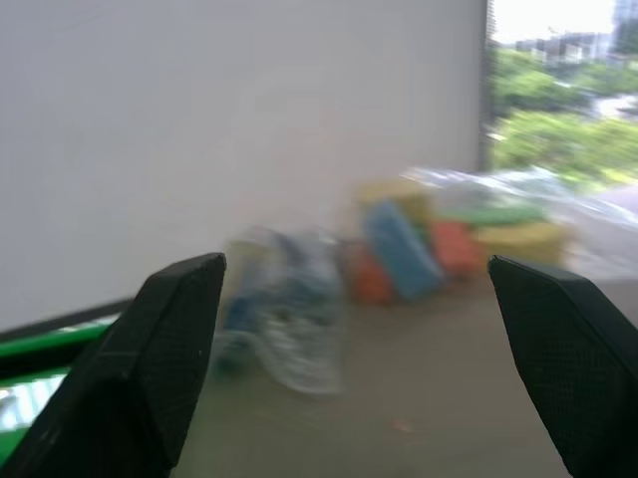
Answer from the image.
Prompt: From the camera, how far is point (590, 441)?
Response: 6.5 cm

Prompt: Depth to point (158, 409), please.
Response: 6.4 cm

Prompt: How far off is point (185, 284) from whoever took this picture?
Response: 7.6 cm

